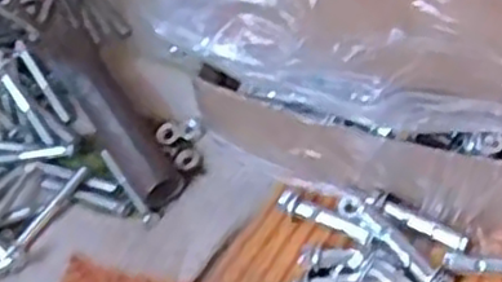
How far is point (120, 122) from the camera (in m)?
0.46
